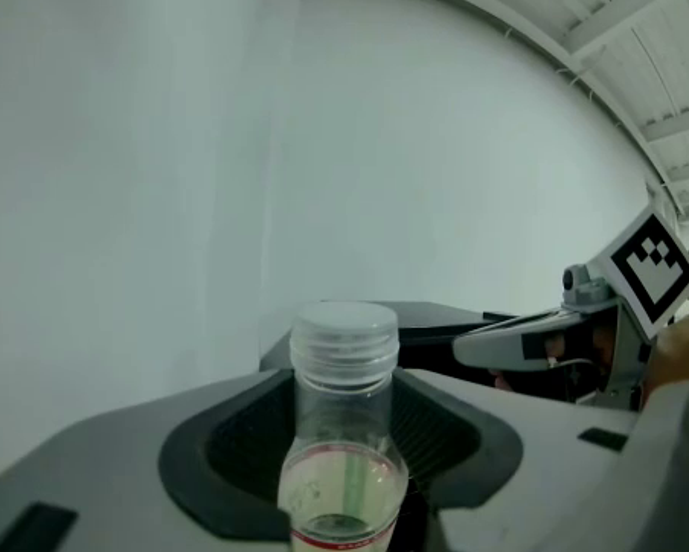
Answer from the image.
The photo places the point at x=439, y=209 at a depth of 77.3 cm.
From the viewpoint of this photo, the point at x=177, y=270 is 42.9 cm away.
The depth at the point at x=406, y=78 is 72.9 cm.
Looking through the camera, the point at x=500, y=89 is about 84.7 cm away.
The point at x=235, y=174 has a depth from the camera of 56.7 cm.
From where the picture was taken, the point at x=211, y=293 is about 55.8 cm away.
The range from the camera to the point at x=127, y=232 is 26.3 cm.
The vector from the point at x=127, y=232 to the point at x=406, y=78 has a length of 104.4 cm.
